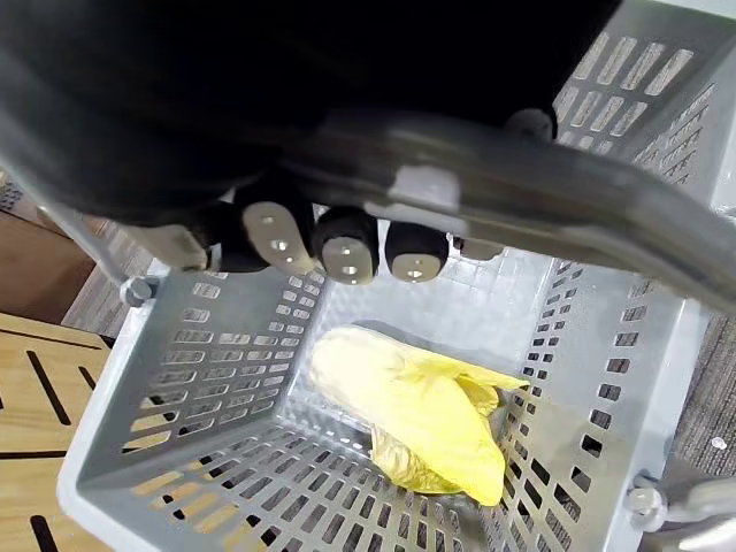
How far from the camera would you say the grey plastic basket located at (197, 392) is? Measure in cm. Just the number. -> 26.1
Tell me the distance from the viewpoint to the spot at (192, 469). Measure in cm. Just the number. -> 24.3
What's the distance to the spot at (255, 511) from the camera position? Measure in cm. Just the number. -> 22.7
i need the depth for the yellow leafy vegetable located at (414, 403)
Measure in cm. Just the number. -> 30.7
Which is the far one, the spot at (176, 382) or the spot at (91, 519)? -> spot at (176, 382)
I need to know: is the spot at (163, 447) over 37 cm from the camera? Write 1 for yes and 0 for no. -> 0
